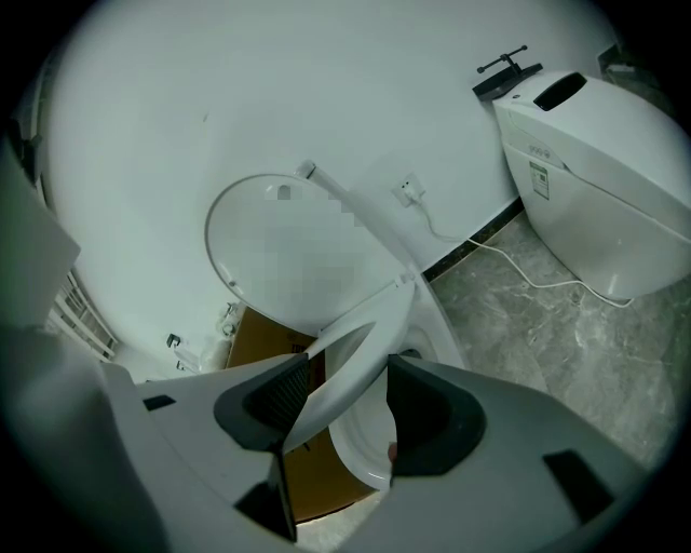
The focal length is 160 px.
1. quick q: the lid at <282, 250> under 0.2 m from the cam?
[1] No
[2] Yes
[1]
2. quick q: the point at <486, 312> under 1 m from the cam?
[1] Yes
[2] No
[1]
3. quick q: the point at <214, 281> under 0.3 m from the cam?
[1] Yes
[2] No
[2]
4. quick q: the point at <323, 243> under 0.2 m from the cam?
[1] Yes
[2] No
[2]
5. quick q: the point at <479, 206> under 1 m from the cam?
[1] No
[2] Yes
[2]
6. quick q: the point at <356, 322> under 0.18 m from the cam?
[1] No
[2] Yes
[1]
